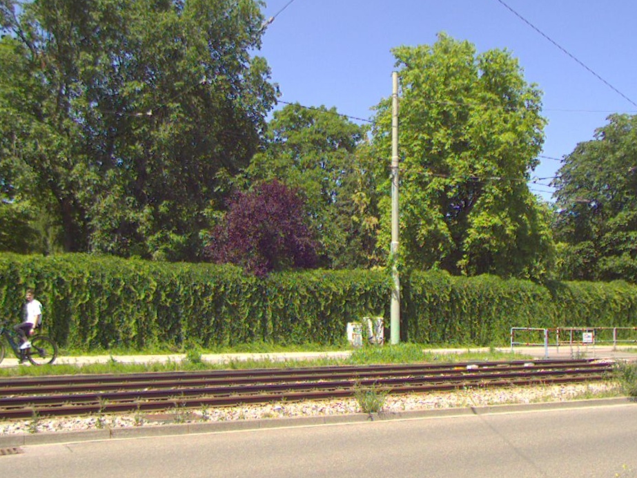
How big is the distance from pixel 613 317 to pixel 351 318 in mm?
16945

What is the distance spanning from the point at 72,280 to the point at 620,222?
38.5 metres

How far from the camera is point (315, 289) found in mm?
25133

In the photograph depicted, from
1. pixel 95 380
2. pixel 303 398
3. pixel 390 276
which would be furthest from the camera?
pixel 390 276

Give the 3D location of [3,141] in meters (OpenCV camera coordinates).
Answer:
(-12.16, -3.59, 25.93)

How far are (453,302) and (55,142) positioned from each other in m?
17.2

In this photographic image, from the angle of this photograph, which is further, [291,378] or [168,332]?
[168,332]

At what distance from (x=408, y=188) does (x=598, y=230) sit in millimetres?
21403

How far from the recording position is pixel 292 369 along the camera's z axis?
17.4m

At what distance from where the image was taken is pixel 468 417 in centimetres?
968

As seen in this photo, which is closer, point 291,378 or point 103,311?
point 291,378

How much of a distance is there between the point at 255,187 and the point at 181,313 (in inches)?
262

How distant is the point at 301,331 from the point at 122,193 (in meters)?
8.65

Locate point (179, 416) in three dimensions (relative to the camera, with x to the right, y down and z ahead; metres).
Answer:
(-1.84, 2.25, 8.70)

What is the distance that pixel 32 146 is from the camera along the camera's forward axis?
25.0 metres

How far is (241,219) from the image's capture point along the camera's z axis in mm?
26042

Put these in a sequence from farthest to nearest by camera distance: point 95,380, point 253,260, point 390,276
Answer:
1. point 390,276
2. point 253,260
3. point 95,380

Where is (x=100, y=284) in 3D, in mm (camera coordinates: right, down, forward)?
(-6740, 1326, 20570)

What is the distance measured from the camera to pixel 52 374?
45.5 feet

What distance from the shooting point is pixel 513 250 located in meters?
37.9

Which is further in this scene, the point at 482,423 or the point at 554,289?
the point at 554,289

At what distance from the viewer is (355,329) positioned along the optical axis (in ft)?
84.9

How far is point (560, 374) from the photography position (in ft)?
53.5
